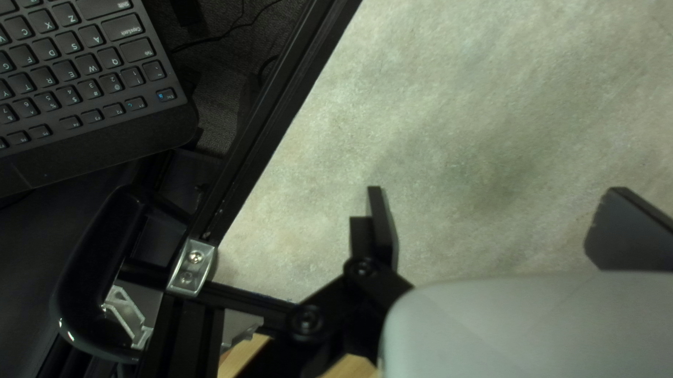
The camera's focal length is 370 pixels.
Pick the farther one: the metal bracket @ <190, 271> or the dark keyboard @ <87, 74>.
The dark keyboard.
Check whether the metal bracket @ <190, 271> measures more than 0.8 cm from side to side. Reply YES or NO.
YES.
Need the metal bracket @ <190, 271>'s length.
3.4 cm.
